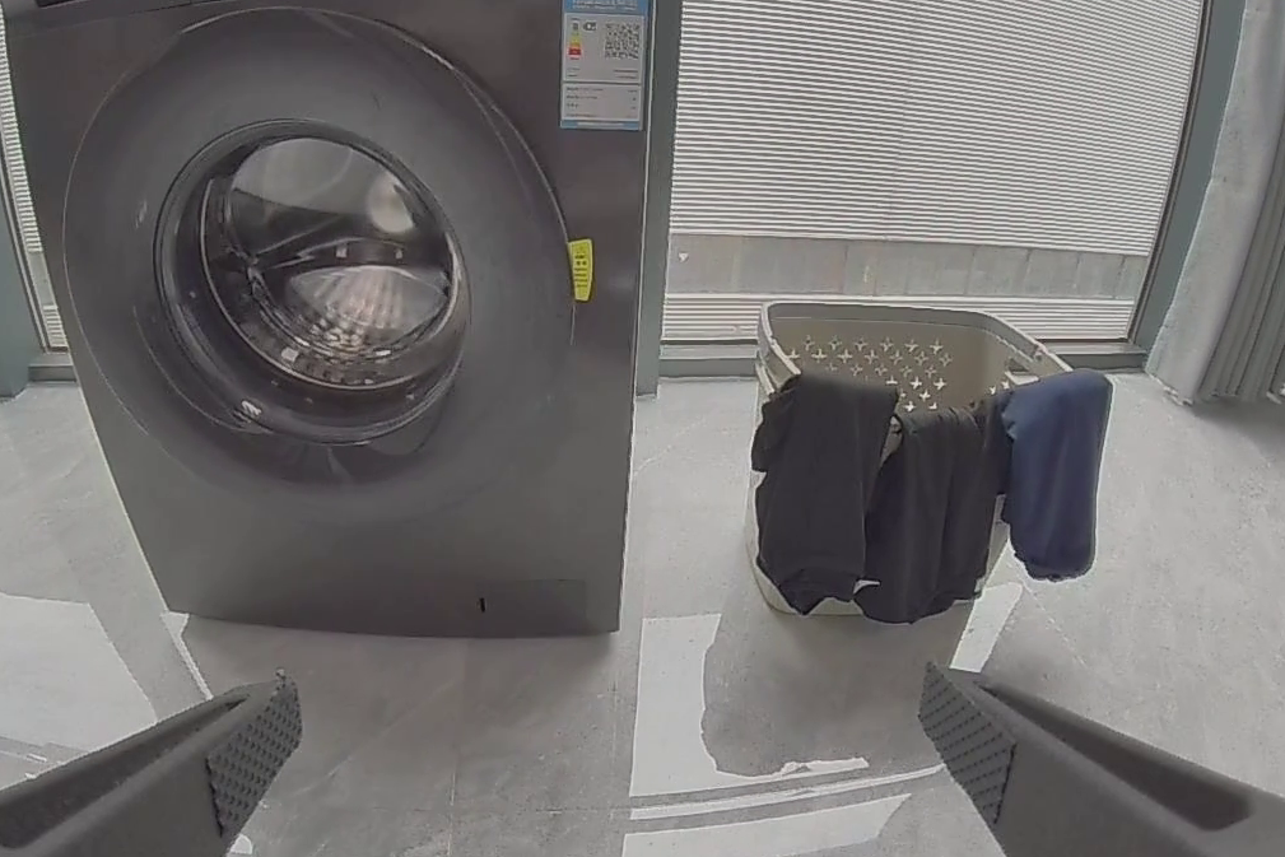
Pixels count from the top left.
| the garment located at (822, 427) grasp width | 11.3 centimetres. |
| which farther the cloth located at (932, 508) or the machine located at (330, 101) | The cloth. |
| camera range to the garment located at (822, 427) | 64.9 centimetres. |
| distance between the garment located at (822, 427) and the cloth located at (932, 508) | 16.5 centimetres. |
